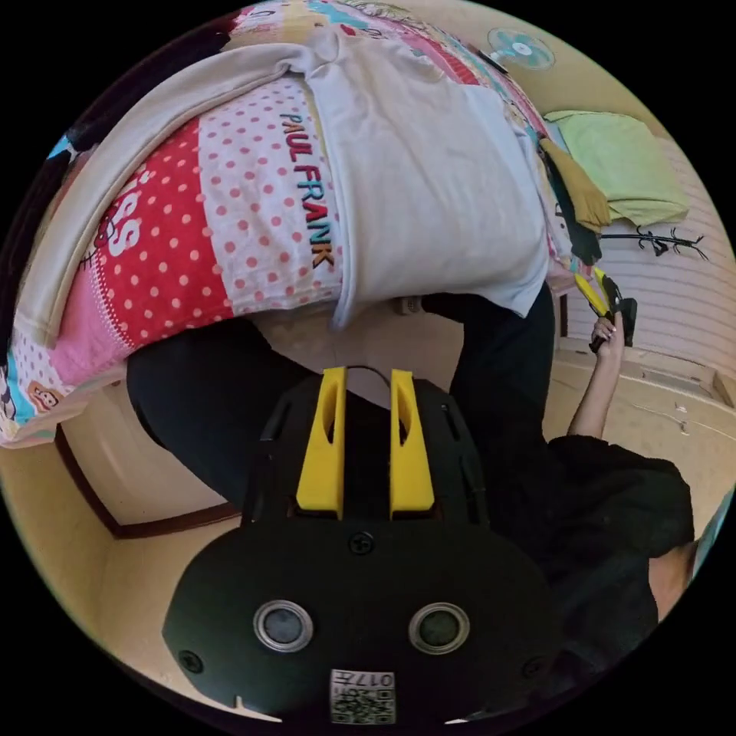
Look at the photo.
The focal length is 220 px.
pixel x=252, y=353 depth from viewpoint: 8.2 inches.
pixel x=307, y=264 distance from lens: 6.5 inches.
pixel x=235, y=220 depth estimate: 4.6 inches.
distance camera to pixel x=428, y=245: 8.1 inches.
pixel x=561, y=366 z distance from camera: 49.5 inches.
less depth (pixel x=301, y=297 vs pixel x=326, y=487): Pixel x=326, y=487.
